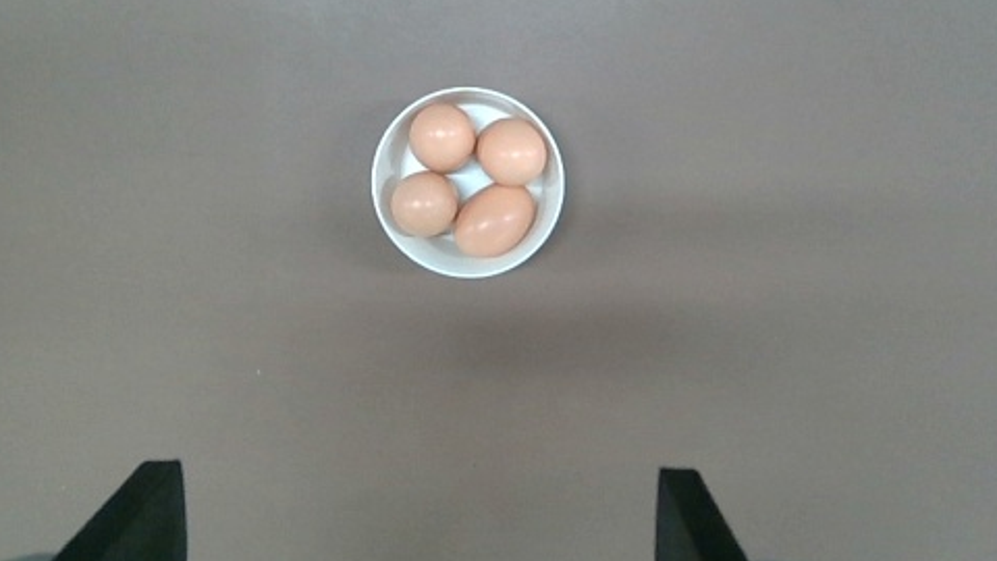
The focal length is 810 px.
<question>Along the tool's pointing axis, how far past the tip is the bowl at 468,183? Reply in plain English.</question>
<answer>To be level with the bowl at 468,183, the gripper must still advance 14.2 inches.</answer>
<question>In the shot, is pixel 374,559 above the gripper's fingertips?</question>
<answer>No.</answer>
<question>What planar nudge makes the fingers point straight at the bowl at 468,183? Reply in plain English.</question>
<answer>Before approaching the bowl at 468,183, the arm must first move 0.2 inches right and 0.9 inches up.</answer>
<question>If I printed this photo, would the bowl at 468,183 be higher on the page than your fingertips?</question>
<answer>Yes.</answer>
